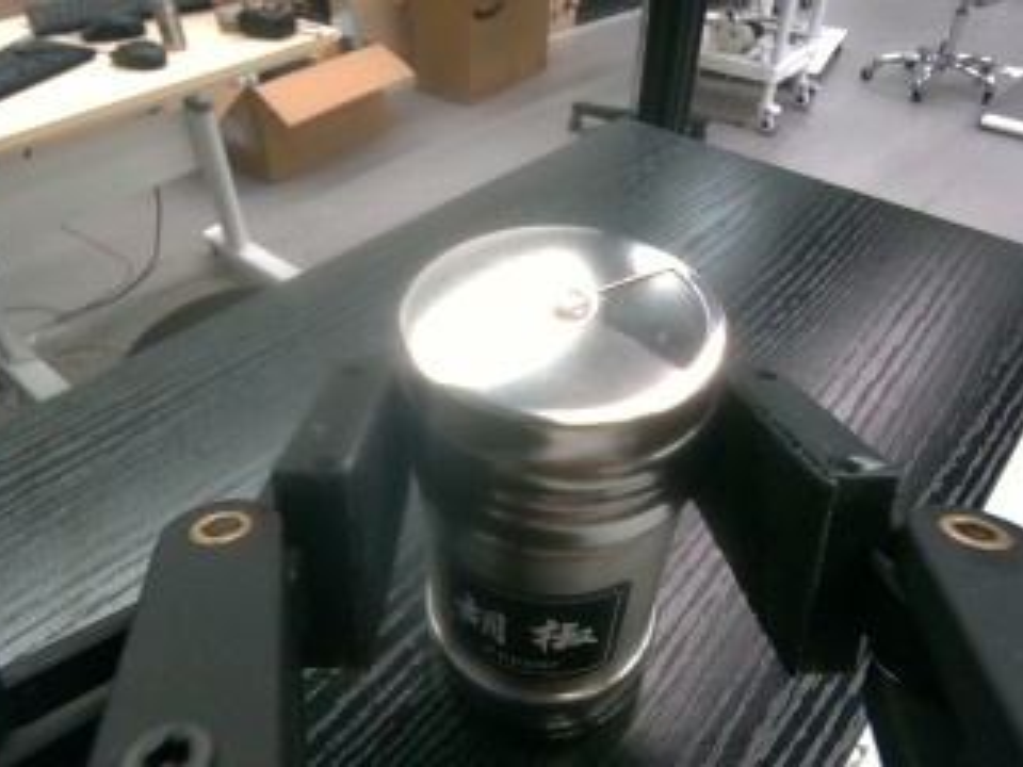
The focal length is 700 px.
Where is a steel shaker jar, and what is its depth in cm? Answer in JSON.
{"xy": [564, 327], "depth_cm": 7.5}
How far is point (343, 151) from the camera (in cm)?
235.5
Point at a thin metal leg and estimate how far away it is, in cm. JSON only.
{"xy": [225, 234], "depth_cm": 173.4}
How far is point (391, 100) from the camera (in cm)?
270.6
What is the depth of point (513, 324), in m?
0.07
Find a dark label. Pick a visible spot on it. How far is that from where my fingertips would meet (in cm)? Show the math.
Where the fingertips would meet: pixel (542, 430), depth ≈ 11.4 cm
Dark label: pixel (545, 637), depth ≈ 8.6 cm
Ahead = object depth - fingertip depth = 8.6 - 11.4 = -2.8 cm
Right of the fingertips ≈ -0.2 cm
Down from the fingertips ≈ 2.4 cm
Total distance = sqrt(ahead^2 + right^2 + down^2) = sqrt((-2.8)^2 + (-0.2)^2 + 2.4^2) = 3.7 cm
